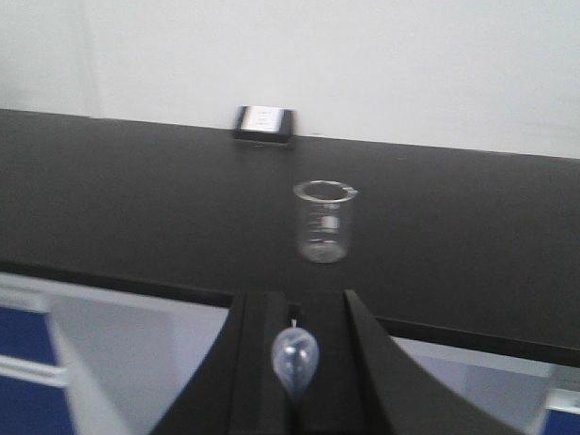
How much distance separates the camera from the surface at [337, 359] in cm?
roughly 9.6cm

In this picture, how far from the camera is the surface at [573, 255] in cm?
roughly 67.1cm

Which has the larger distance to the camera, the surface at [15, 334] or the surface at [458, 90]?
the surface at [458, 90]

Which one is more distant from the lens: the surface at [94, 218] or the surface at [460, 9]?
the surface at [460, 9]

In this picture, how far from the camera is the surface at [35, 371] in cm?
roughly 75.5cm

